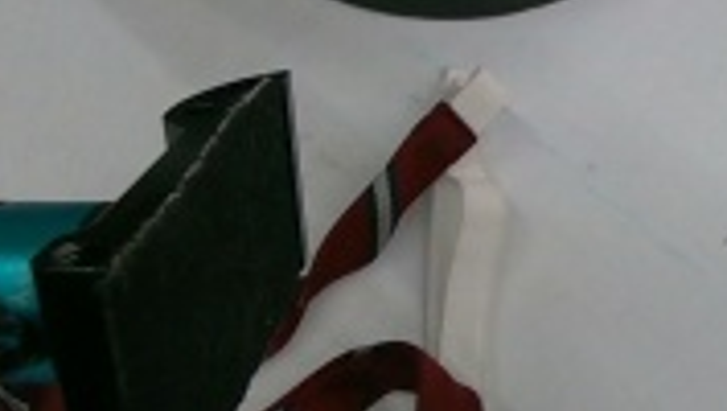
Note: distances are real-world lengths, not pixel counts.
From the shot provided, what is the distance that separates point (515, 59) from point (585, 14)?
0.026 metres

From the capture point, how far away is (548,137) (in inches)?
8.95

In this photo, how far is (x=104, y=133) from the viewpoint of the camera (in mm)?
238

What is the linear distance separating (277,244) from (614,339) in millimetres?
127

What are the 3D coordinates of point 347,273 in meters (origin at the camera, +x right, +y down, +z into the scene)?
(-0.003, 0.015, 0.214)

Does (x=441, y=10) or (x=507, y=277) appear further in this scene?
(x=441, y=10)

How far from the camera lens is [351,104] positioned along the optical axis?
0.775 ft

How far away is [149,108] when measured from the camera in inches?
9.44

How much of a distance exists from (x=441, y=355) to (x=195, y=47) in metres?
0.107

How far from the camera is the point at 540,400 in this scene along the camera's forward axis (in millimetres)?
200

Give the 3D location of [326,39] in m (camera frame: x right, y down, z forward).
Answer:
(-0.010, -0.045, 0.246)

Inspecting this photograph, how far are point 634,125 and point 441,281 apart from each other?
0.066 m

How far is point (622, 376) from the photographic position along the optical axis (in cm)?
20.0

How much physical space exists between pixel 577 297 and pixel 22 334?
0.502 feet

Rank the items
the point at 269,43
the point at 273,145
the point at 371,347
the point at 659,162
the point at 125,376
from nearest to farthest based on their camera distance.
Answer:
the point at 125,376 → the point at 273,145 → the point at 371,347 → the point at 659,162 → the point at 269,43

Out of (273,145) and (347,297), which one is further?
(347,297)

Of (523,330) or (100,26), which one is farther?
(100,26)

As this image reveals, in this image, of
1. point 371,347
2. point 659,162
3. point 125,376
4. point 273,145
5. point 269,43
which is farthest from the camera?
point 269,43

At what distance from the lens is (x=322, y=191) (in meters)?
0.226

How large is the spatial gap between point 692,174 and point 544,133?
0.040 meters

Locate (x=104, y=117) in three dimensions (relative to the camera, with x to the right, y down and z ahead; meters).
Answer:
(-0.064, -0.023, 0.240)

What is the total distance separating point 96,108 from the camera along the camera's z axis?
24.1 centimetres

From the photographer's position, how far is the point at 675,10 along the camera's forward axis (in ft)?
0.793
